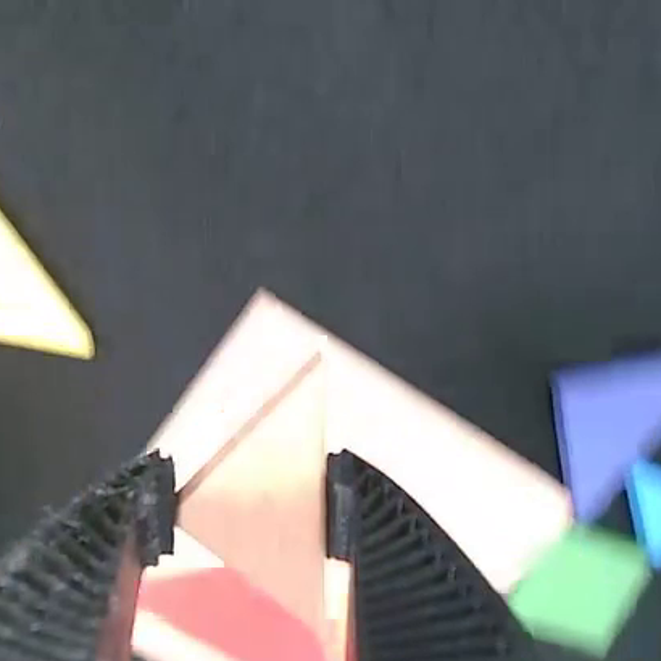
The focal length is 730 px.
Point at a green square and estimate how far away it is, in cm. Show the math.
Position in the image: (577, 595)
Edge pixels: (548, 640), (613, 534)
Size in pixels = √((613 - 548)² + (640 - 534)²) = 124 px
Real size ≈ 4.3 cm
Depth = focal length · real size / size in pixels = 730 · 4.3 / 124 = 25.3 cm
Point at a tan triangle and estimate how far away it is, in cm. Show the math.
Position in the image: (255, 503)
Edge pixels: (181, 503), (322, 501)
Size in pixels = √((322 - 181)² + (503 - 501)²) = 141 px
Real size ≈ 2.5 cm
Depth = focal length · real size / size in pixels = 730 · 2.5 / 141 = 12.9 cm
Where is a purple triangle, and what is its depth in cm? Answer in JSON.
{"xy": [621, 407], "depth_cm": 23.2}
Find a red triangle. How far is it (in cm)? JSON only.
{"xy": [215, 605], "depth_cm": 24.4}
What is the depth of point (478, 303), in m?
0.225
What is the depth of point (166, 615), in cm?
24.5
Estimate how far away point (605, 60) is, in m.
0.207
